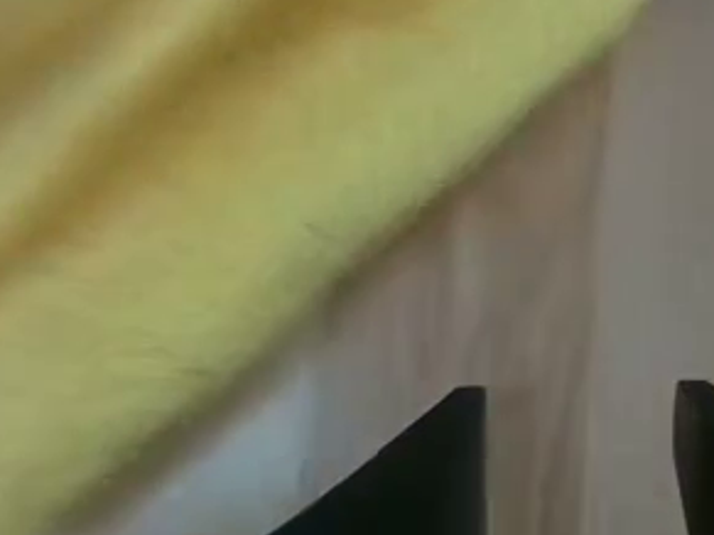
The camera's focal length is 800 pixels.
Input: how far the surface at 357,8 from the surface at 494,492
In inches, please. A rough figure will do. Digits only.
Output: 4
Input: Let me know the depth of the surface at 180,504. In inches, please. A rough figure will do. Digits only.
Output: 6
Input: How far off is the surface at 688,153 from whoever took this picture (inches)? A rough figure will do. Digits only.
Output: 6
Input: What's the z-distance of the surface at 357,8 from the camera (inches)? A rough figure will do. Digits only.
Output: 6
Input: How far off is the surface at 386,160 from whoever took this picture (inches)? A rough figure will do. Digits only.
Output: 6
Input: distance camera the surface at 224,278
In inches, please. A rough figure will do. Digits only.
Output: 5
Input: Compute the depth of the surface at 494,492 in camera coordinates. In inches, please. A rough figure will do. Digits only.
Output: 5
